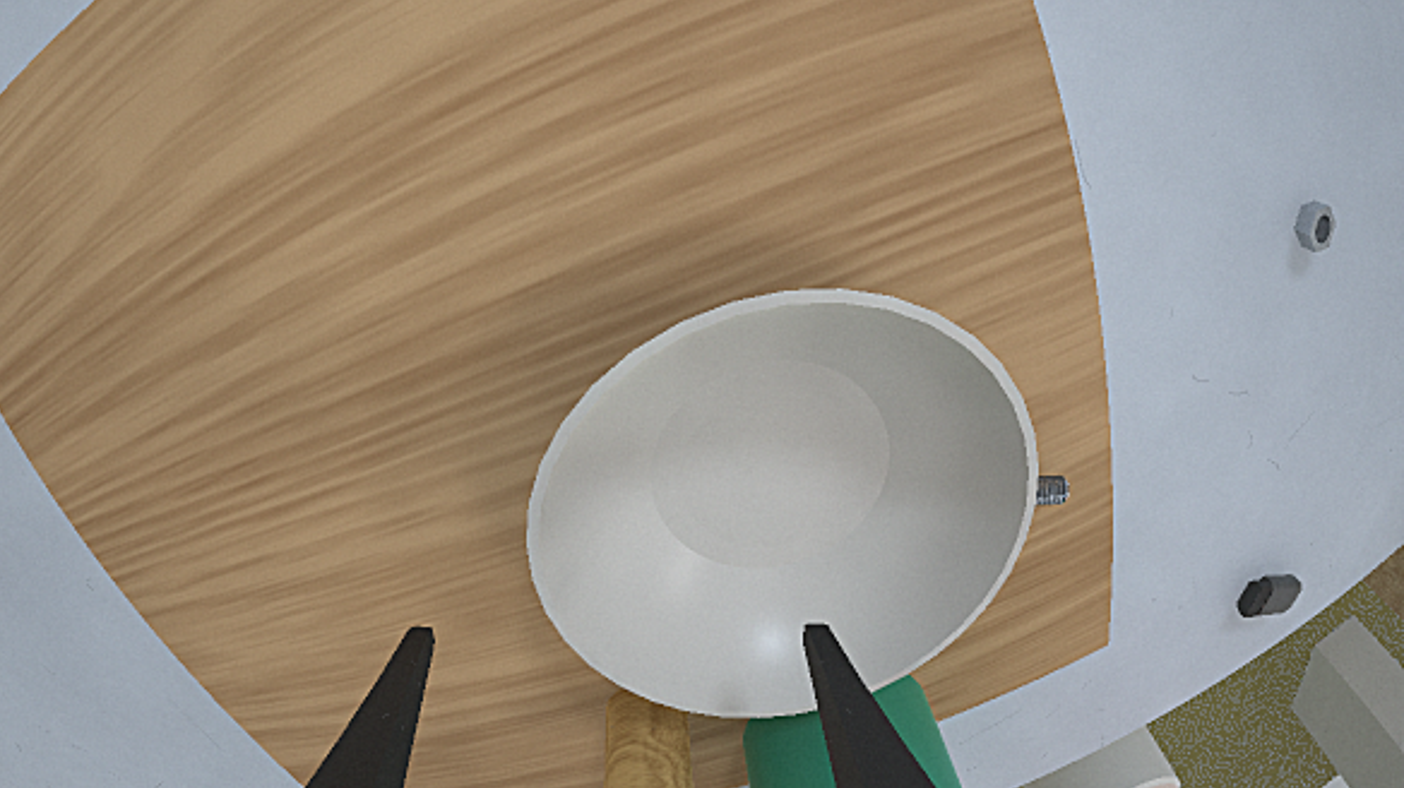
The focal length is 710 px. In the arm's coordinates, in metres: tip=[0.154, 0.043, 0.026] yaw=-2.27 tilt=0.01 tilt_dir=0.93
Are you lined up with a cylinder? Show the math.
Cylinder: at (645, 745)
Where the gripper would land: (620, 486)
Error right in the picture ≈ 0.007 m
Error up in the picture ≈ -0.094 m
Picture right, in the arm's axes = (cos(yaw), sin(yaw)) = (cos(-2.27), sin(-2.27)) = (-0.644, -0.765)
Picture up, in the arm's axes = (-sin(yaw), cos(yaw)) = (0.765, -0.644)
Move = error right × picture right + error up × picture up = 0.007 × (-0.644, -0.765) + (-0.094) × (0.765, -0.644) = (-0.076, 0.055) m
New position = tip + move = (0.154, 0.043) + (-0.076, 0.055) = (0.078, 0.098) m
Length of the move = √((-0.076)² + 0.055²) = 0.094 m
Lined up (within 0.02 m)? 0.094 ≥ 0.02, so no
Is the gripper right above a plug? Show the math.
Plug: at (1270, 597)
Where the gripper would land: (620, 486)
Error right in the picture ≈ 0.310 m
Error up in the picture ≈ -0.086 m
Picture right, in the arm's axes = (cos(yaw), sin(yaw)) = (cos(-2.27), sin(-2.27)) = (-0.644, -0.765)
Picture up, in the arm's axes = (-sin(yaw), cos(yaw)) = (0.765, -0.644)
Move = error right × picture right + error up × picture up = 0.310 × (-0.644, -0.765) + (-0.086) × (0.765, -0.644) = (-0.265, -0.182) m
New position = tip + move = (0.154, 0.043) + (-0.265, -0.182) = (-0.111, -0.139) m
Length of the move = √((-0.265)² + (-0.182)²) = 0.321 m
Lined up (within 0.02 m)? 0.321 ≥ 0.02, so no
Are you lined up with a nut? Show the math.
Nut: at (1321, 222)
Where the gripper would land: (620, 486)
Error right in the picture ≈ 0.258 m
Error up in the picture ≈ 0.090 m
Picture right, in the arm's axes = (cos(yaw), sin(yaw)) = (cos(-2.27), sin(-2.27)) = (-0.644, -0.765)
Picture up, in the arm's axes = (-sin(yaw), cos(yaw)) = (0.765, -0.644)
Move = error right × picture right + error up × picture up = 0.258 × (-0.644, -0.765) + 0.090 × (0.765, -0.644) = (-0.097, -0.255) m
New position = tip + move = (0.154, 0.043) + (-0.097, -0.255) = (0.057, -0.212) m
Length of the move = √((-0.097)² + (-0.255)²) = 0.273 m
Lined up (within 0.02 m)? 0.273 ≥ 0.02, so no
